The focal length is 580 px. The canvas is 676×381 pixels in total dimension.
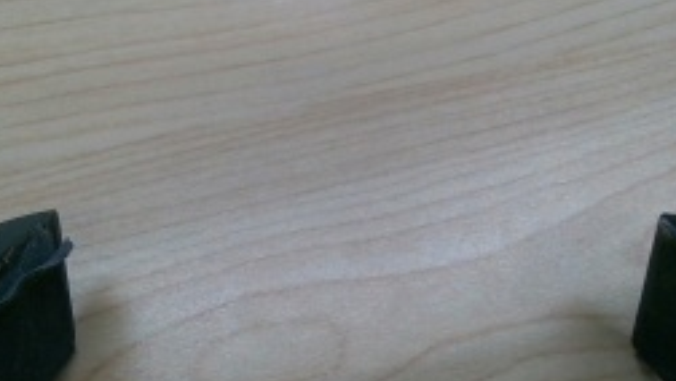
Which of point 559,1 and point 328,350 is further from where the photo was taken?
point 559,1

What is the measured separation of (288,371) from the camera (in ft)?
0.342

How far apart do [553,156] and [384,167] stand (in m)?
0.036

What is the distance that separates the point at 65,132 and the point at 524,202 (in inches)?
3.89

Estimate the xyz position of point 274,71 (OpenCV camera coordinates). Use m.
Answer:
(-0.015, -0.027, 0.135)

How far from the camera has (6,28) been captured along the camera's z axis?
13.4 centimetres

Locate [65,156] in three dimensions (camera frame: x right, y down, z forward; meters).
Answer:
(-0.059, -0.007, 0.121)

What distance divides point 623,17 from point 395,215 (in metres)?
0.079

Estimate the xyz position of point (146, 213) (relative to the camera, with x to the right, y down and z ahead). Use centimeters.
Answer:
(-4.0, 0.5, 11.7)

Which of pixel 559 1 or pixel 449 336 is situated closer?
pixel 449 336

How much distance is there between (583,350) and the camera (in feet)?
0.361

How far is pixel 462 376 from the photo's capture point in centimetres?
10.6

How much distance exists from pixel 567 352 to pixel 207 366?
67mm

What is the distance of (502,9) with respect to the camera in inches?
5.81

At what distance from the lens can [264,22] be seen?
0.141 m

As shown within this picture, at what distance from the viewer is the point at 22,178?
11.8 centimetres

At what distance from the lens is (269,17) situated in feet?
0.466

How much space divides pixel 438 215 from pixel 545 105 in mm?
38

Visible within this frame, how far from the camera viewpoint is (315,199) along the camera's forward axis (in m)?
0.121

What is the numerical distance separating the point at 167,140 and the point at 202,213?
0.019 metres
